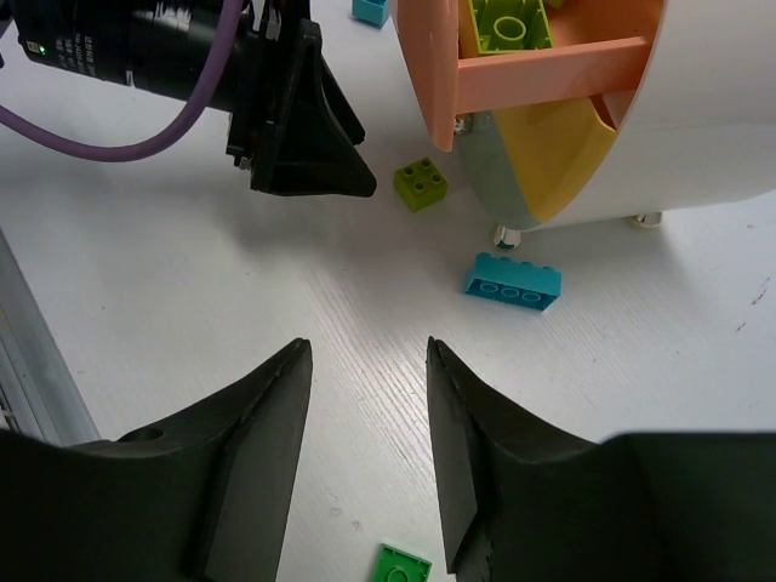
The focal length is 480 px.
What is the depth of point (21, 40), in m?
0.235
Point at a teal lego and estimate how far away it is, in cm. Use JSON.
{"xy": [502, 279], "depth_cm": 33.6}
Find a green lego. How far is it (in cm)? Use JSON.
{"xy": [418, 182], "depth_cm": 37.2}
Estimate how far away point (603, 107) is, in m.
0.213
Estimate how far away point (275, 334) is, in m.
0.338
